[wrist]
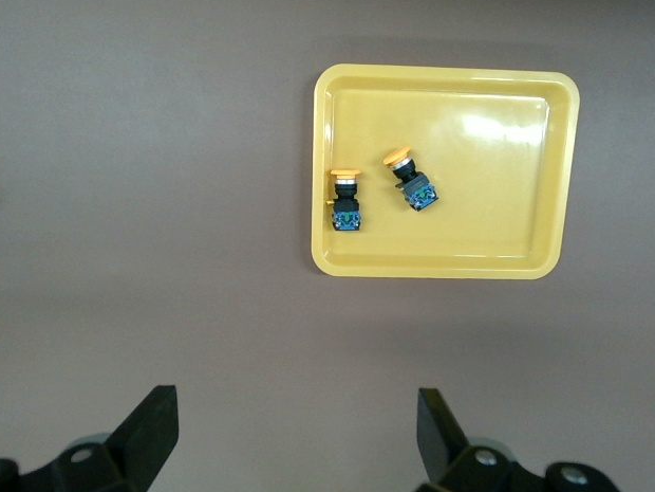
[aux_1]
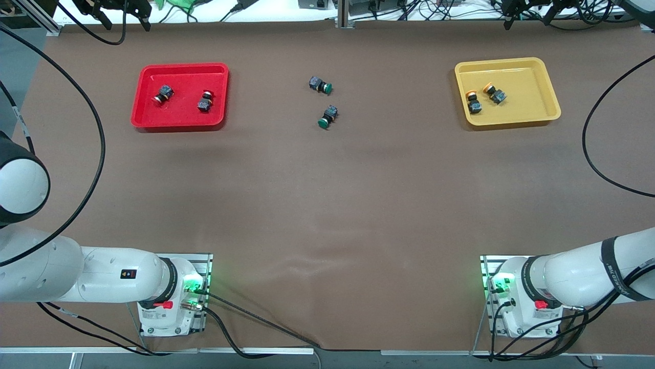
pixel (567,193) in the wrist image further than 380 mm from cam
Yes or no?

Yes

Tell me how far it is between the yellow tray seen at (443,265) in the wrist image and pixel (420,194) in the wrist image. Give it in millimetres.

Around 106 mm

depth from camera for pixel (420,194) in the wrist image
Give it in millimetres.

Around 525 mm

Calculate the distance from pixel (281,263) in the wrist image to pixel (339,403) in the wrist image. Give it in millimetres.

Around 231 mm

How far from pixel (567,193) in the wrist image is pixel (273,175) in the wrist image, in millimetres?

Around 390 mm

